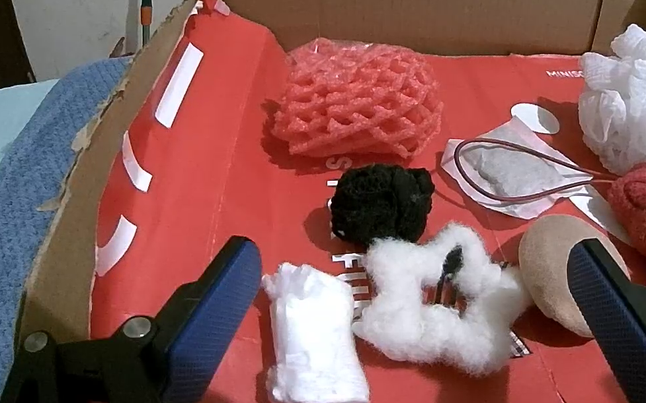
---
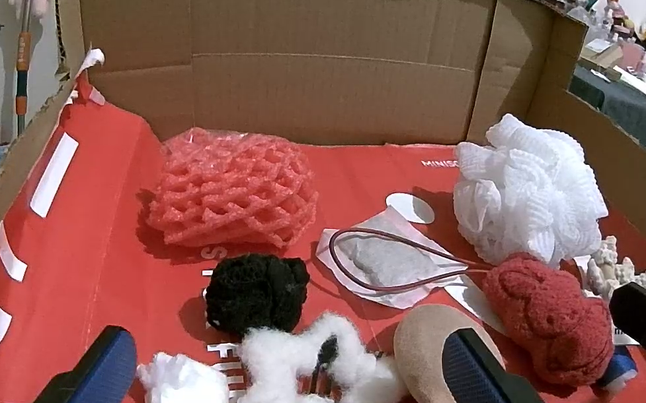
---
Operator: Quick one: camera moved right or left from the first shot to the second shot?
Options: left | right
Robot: right
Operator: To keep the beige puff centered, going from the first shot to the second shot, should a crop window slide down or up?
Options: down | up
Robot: down
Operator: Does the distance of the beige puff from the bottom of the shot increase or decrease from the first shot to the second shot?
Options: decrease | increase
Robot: decrease
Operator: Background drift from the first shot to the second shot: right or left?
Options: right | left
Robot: left
